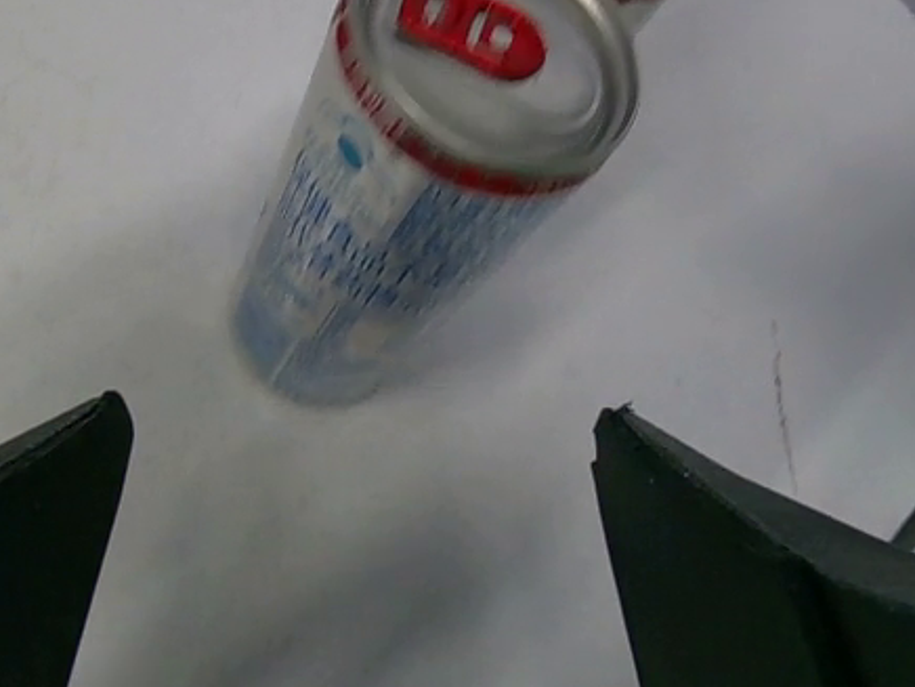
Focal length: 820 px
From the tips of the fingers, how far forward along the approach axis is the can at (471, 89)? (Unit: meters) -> 0.028
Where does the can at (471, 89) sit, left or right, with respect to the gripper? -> right
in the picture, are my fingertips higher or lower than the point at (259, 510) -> higher
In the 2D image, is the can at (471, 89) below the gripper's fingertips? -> no
